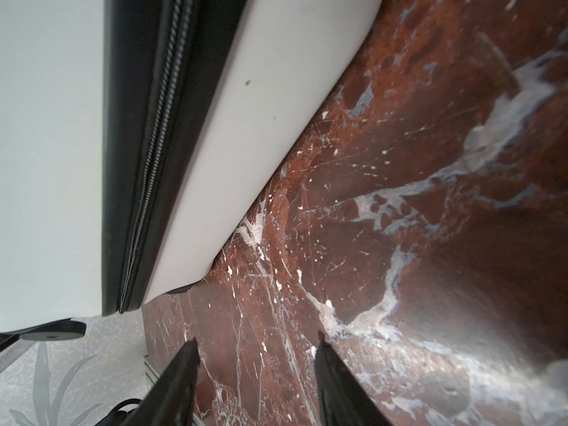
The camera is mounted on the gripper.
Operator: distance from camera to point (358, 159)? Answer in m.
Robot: 0.149
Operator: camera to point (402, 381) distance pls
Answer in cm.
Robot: 14.1
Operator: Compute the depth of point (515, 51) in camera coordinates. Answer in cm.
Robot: 10.2
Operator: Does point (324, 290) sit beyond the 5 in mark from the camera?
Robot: Yep.
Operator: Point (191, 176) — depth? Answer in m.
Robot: 0.136
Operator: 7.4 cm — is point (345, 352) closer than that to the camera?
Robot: Nope.
